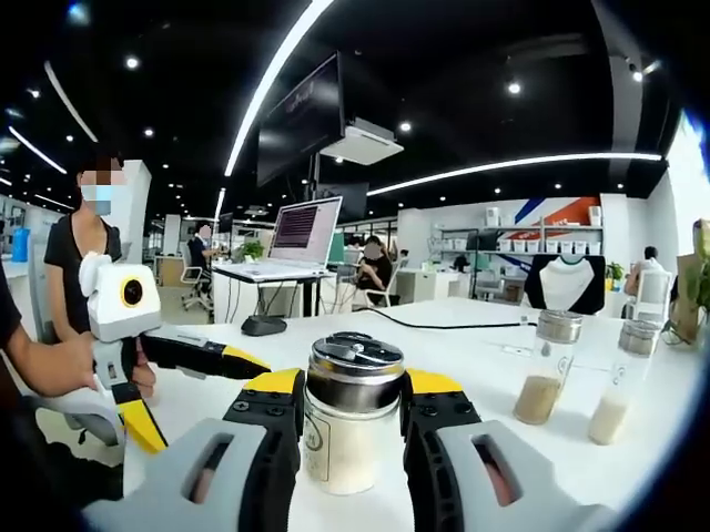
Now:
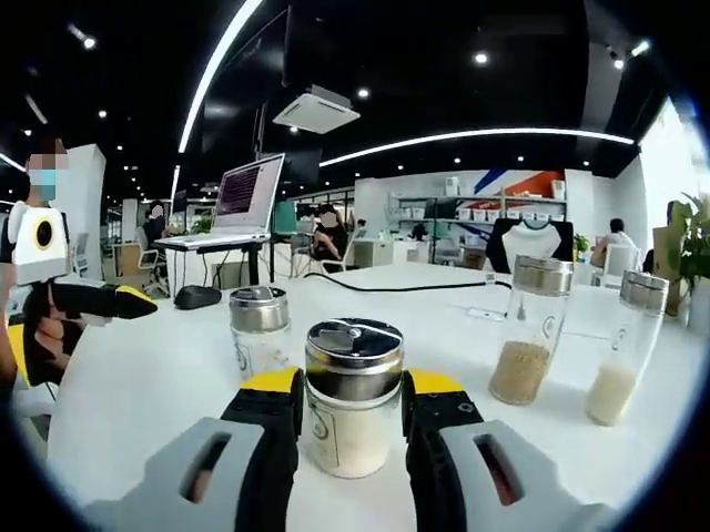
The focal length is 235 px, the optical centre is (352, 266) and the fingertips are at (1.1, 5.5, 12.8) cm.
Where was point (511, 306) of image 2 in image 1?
[536, 347]
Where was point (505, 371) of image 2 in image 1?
[526, 399]
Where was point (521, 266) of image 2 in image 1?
[544, 321]
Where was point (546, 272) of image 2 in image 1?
[561, 327]
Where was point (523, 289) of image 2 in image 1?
[544, 338]
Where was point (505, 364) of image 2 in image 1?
[526, 393]
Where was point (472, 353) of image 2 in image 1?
[501, 383]
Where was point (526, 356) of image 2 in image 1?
[543, 387]
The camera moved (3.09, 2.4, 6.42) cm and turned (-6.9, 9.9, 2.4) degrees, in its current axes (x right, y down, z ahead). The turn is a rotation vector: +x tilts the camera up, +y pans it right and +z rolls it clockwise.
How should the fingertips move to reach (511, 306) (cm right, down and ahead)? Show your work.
In image 1: (536, 347)
Lens distortion: too large to triangulate
Depth ≈ 15.6 cm
Right of the camera ≈ 12.8 cm
Down from the camera ≈ 3.3 cm
Offset = (right, down, depth) − fingertips = (12.8, 3.3, 15.6) − (1.1, 5.5, 12.8) = (11.7, -2.2, 2.8) cm
Would closing now pinch that exact spot? no
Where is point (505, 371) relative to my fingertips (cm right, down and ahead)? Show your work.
In image 1: (526, 399)
Lens distortion: too large to triangulate
Depth ≈ 14.9 cm
Right of the camera ≈ 12.6 cm
Down from the camera ≈ 8.7 cm
Offset = (right, down, depth) − fingertips = (12.6, 8.7, 14.9) − (1.1, 5.5, 12.8) = (11.5, 3.2, 2.1) cm
Would closing now pinch that exact spot? no
